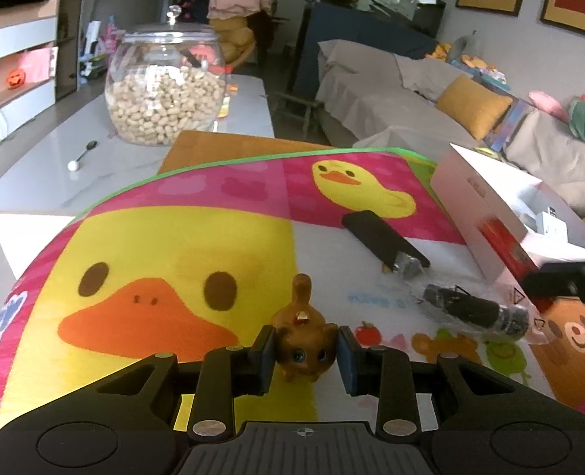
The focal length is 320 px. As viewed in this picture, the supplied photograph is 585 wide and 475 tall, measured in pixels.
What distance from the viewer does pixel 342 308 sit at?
0.208m

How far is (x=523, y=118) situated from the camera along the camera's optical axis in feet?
3.430

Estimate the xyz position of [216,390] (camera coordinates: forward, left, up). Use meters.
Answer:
(0.073, 0.019, -0.038)

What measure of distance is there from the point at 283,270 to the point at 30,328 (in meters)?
0.181

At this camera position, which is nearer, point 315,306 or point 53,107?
point 315,306

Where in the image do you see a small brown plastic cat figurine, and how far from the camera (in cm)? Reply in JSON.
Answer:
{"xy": [301, 334], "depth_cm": 13.1}

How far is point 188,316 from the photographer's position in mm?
174

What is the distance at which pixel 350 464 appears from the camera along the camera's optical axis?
47 millimetres

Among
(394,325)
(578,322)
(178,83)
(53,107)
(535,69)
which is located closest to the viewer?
(394,325)

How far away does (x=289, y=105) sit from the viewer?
2.011 meters

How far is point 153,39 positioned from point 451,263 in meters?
0.635

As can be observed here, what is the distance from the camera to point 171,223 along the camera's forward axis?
237 millimetres

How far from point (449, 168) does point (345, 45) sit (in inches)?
75.20

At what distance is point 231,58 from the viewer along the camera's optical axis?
1.779 m

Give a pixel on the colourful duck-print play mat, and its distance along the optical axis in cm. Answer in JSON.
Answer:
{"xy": [152, 248], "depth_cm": 21.2}

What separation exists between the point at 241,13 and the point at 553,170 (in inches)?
88.60

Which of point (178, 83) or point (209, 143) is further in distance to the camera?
point (178, 83)

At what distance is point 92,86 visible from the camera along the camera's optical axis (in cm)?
237.8

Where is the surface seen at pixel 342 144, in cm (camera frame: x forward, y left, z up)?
(153.9, -24.2, 46.2)
